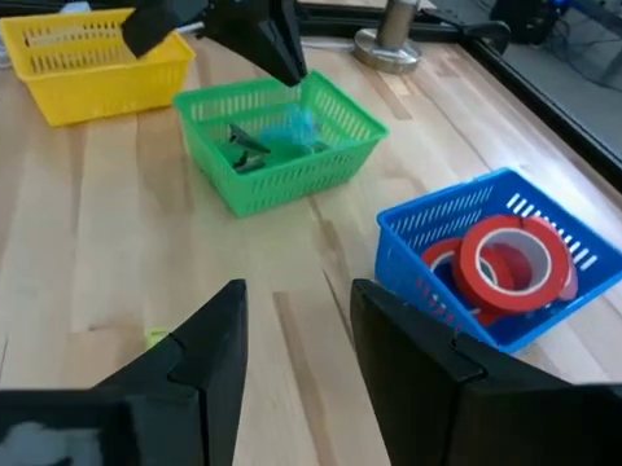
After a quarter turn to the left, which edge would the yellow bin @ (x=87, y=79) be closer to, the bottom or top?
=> Bottom
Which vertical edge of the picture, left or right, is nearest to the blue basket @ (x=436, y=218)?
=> Right
